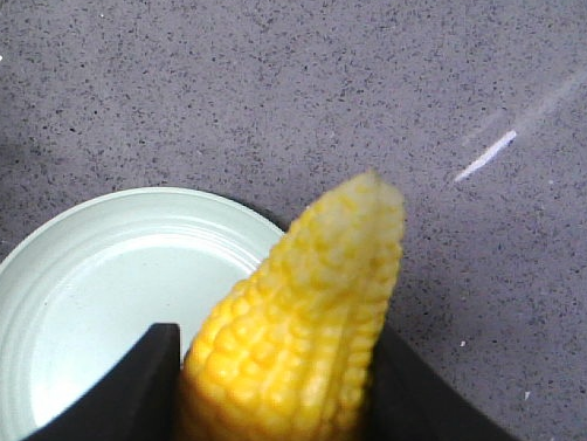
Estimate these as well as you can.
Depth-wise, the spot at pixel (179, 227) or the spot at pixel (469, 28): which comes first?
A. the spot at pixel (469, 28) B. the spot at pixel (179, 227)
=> B
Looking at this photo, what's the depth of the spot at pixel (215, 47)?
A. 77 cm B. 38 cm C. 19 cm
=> B
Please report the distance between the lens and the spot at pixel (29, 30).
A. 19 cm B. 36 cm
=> B
